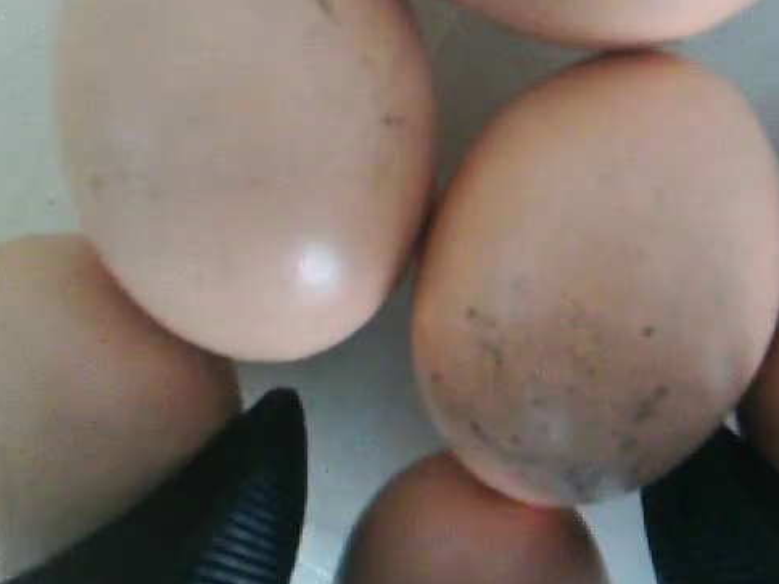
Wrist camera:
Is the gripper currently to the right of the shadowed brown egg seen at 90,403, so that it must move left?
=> yes
